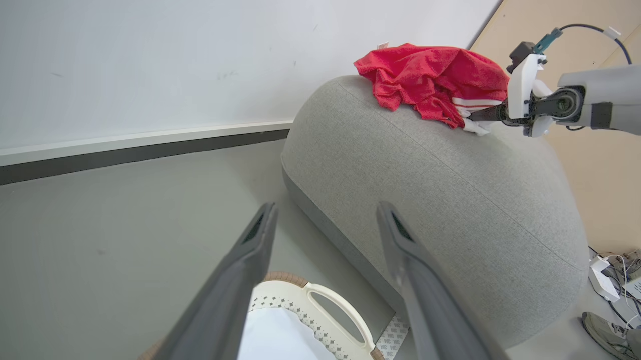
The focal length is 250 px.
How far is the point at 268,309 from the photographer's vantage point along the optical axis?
1.147 feet

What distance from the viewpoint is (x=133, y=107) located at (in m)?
0.468

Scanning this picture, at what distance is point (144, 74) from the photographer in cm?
44.0

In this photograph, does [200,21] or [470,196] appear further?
[200,21]

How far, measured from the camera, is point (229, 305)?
6.4 cm

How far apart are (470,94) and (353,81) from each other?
0.202 meters

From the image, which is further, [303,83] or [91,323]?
[303,83]

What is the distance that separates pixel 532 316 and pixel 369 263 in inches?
9.81

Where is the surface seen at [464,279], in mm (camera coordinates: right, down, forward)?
(211, 132, 358)

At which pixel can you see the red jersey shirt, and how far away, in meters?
(431, 75), 0.394 meters

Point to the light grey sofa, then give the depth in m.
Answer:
(426, 185), 0.372 m

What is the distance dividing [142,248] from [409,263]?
0.479 meters

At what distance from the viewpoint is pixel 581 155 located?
4.092 ft

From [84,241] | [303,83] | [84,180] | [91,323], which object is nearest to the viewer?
[91,323]

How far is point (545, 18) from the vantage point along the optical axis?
3.700 ft

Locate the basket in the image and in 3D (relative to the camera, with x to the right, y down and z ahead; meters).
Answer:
(305, 295), at (-0.021, 0.142, 0.330)

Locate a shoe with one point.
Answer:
[608, 324]

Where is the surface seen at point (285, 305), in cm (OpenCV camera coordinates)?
(-5.1, 16.5, 34.8)

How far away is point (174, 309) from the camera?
14.44 inches

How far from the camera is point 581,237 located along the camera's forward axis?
351mm

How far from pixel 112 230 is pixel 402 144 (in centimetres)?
51.3
